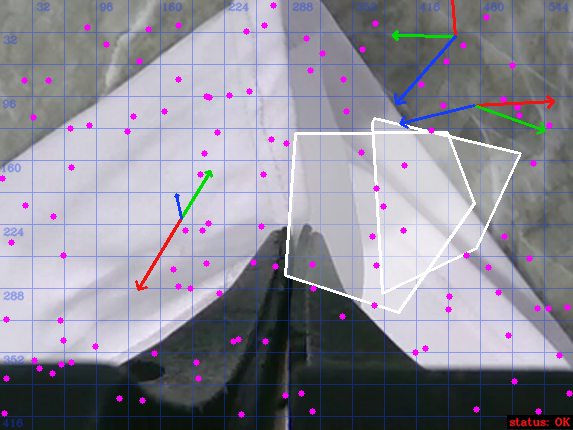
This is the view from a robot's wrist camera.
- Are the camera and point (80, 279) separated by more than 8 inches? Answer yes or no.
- yes
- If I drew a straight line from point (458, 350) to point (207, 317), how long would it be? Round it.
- 7 inches
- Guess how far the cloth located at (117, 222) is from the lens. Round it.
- 10 inches
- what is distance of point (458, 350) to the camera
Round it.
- 10 inches
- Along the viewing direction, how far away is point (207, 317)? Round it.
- 4 inches
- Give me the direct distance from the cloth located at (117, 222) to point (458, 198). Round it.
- 5 inches
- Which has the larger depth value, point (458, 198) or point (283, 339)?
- point (458, 198)
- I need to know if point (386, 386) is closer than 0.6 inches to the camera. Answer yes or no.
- no
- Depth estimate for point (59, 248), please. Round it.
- 11 inches
